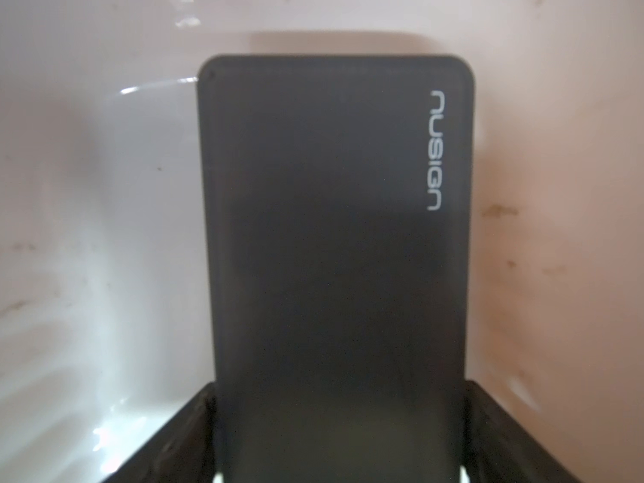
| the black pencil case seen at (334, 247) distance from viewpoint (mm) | 74 |
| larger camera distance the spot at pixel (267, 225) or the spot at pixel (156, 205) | spot at pixel (156, 205) |
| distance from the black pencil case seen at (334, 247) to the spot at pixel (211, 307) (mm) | 36 |
